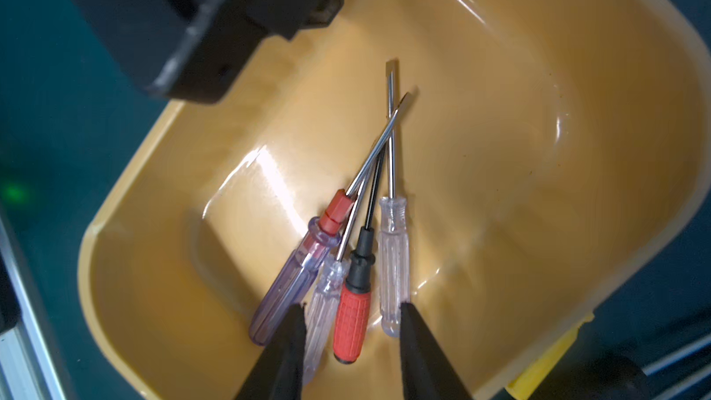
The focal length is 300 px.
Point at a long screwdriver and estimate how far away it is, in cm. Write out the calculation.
Position in the image: (296, 275)
Edge pixels: (257, 343), (407, 94)
Apparent size = sqrt((407 - 257)**2 + (343 - 94)**2) = 291 px
Real size ~ 16.5 cm
Depth = focal length * real size / apparent size = 300 * 16.5 / 291 = 17.0 cm
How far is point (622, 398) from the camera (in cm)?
17.1
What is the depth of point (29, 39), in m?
0.234
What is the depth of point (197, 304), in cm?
17.5
